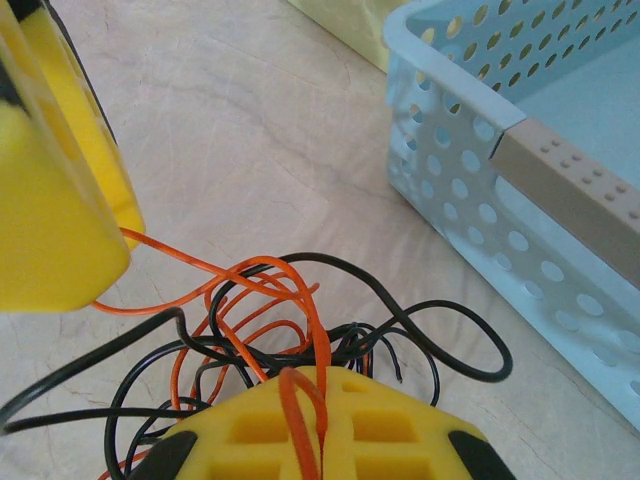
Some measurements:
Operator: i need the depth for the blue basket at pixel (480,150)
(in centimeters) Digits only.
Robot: 13.0
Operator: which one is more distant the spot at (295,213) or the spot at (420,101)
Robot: spot at (295,213)
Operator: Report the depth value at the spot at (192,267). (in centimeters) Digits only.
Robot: 18.1
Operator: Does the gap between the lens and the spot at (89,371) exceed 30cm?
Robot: No
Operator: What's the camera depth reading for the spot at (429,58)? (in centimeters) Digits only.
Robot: 12.2
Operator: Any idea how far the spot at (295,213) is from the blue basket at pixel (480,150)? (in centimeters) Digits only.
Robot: 9.4
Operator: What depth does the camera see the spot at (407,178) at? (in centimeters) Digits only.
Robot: 18.2
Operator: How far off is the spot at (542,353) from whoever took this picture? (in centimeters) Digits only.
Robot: 15.5
